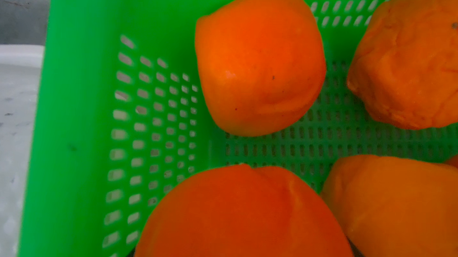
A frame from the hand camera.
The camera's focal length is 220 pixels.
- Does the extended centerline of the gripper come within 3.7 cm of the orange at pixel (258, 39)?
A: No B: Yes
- A
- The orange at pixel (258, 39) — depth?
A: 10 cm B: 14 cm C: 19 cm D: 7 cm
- A
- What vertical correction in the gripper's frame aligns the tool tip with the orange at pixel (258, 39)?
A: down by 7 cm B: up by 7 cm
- B
